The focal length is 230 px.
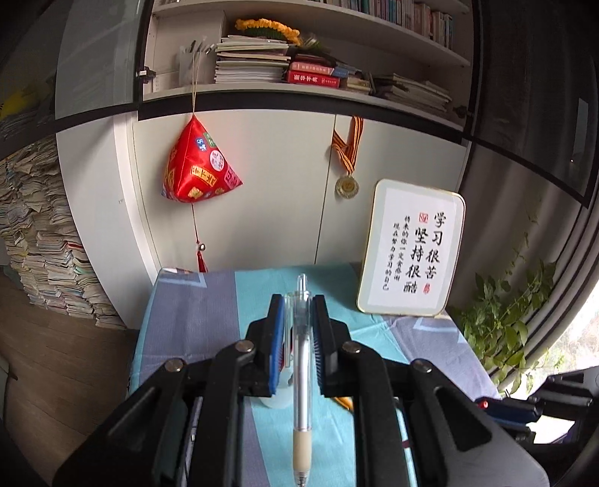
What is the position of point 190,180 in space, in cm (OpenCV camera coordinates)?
(-20.8, -12.0, 39.6)

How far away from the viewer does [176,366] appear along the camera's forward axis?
0.06 m

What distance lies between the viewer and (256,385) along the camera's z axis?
0.214 feet

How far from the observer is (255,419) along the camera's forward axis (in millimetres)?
232

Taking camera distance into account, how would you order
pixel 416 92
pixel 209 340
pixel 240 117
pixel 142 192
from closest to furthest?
pixel 209 340 < pixel 240 117 < pixel 142 192 < pixel 416 92

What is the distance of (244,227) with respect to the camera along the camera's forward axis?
0.65 m

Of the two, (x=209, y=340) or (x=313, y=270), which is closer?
(x=209, y=340)

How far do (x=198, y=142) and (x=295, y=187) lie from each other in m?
0.28

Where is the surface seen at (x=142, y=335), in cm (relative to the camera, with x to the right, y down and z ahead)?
(-26.6, 15.5, 30.2)

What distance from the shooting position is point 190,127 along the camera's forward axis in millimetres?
426

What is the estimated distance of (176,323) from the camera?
1.118 feet

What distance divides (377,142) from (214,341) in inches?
24.20

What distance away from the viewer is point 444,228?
369 millimetres

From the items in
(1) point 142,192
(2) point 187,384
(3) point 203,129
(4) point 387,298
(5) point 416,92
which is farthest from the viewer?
(5) point 416,92

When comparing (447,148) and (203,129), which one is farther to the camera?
(447,148)

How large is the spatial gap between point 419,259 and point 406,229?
0.200 ft

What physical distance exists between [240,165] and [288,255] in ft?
1.07

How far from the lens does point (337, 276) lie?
48.3 cm

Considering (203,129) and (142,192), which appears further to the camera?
(142,192)

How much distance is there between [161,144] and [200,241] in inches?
11.99

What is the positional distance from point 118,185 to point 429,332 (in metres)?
0.77

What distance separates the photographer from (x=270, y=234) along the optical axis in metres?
0.68

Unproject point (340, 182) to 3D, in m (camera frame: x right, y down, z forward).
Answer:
(0.115, -0.171, 0.624)
